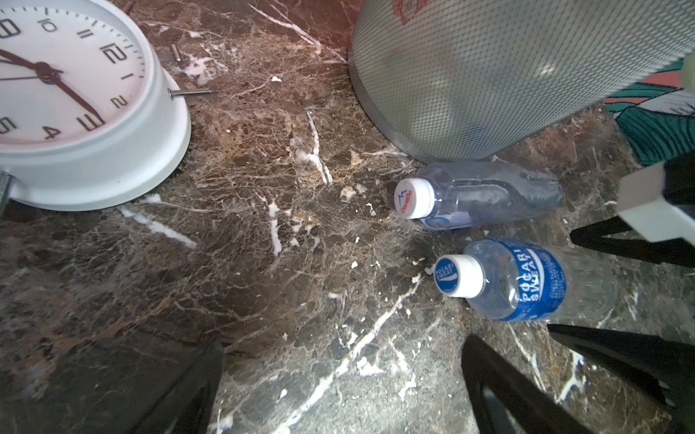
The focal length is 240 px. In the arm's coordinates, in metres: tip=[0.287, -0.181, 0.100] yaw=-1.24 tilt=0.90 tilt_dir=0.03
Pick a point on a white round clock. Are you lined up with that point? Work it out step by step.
White round clock: pixel (95, 127)
Spot straight below the gripper: (294, 334)
Gap right in the picture ≈ -0.120 m
Gap up in the picture ≈ 0.098 m
Picture right, in the arm's axes = (cos(yaw), sin(yaw)) = (cos(-1.24), sin(-1.24)) = (0.325, -0.946)
Picture up, in the arm's axes = (-sin(yaw), cos(yaw)) = (0.946, 0.325)
Move = gap right * picture right + gap up * picture up = -0.120 * (0.325, -0.946) + 0.098 * (0.946, 0.325) = (0.054, 0.145) m
New position = tip + move = (0.287, -0.181) + (0.054, 0.145) = (0.341, -0.036) m
Length of the move = sqrt(0.054^2 + 0.145^2) = 0.155 m
Lined up (within 0.02 m)? 0.155 >= 0.02, so no
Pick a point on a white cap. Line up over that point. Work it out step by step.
White cap: pixel (413, 195)
Spot straight below the gripper: (294, 334)
Gap right in the picture ≈ 0.081 m
Gap up in the picture ≈ 0.094 m
Picture right, in the arm's axes = (cos(yaw), sin(yaw)) = (cos(-1.24), sin(-1.24)) = (0.325, -0.946)
Picture up, in the arm's axes = (-sin(yaw), cos(yaw)) = (0.946, 0.325)
Move = gap right * picture right + gap up * picture up = 0.081 * (0.325, -0.946) + 0.094 * (0.946, 0.325) = (0.115, -0.046) m
New position = tip + move = (0.287, -0.181) + (0.115, -0.046) = (0.402, -0.227) m
Length of the move = sqrt(0.115^2 + (-0.046)^2) = 0.124 m
Lined up already (within 0.02 m)? 0.124 >= 0.02, so no
